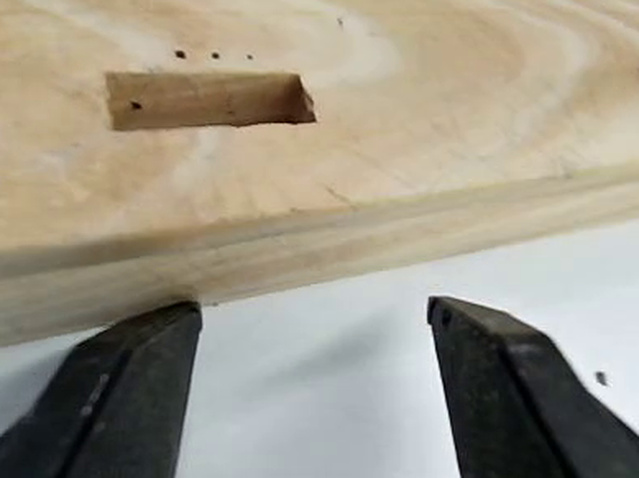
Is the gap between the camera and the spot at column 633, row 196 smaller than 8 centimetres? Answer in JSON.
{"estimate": false}
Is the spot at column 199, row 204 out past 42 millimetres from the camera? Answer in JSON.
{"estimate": true}
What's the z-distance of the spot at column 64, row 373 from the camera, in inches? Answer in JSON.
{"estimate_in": 2.6}
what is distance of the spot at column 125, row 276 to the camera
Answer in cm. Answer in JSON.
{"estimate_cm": 8.8}
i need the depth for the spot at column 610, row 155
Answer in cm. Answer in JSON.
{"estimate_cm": 12.8}
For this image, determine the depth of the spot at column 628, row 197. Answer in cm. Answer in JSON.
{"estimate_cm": 15.0}
